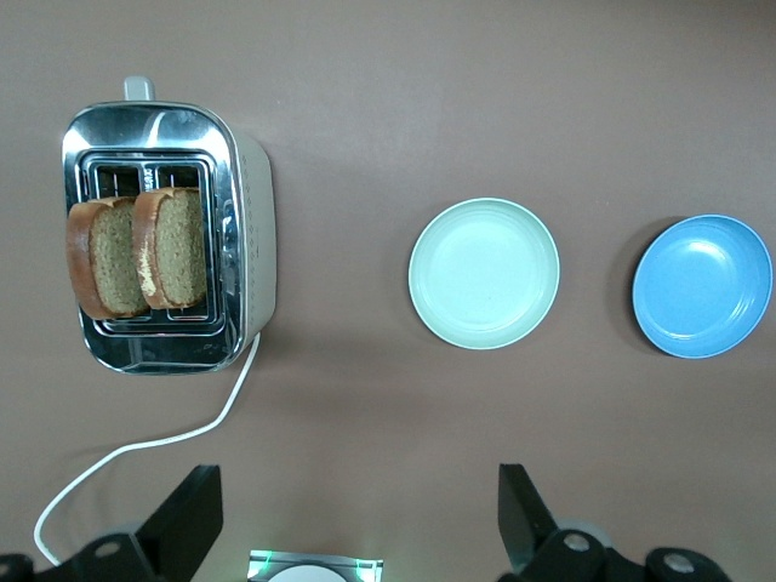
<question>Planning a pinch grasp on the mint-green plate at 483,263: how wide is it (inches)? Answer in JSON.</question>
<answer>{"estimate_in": 7.8}</answer>
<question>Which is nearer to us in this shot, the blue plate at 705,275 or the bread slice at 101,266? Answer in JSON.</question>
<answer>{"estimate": "bread slice"}</answer>
